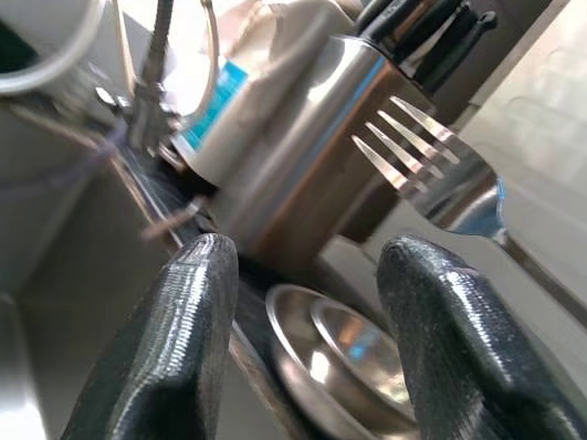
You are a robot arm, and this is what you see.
Could you tell me how far apart the surface at (273, 376) and the surface at (411, 12) really are? I need it in cm. Answer: about 34.3 cm
Could you tell me how far apart the surface at (322, 101) and the surface at (364, 86) really are? I need it in cm. Answer: about 4.0 cm
Could you tell me how far apart the surface at (117, 16) and the surface at (348, 104) really are? I need it in cm. Answer: about 23.0 cm
Is the camera closer to the surface at (139, 166) than to the surface at (348, 104)? Answer: no
the surface at (273, 376) further from lens than the surface at (411, 12) Answer: no
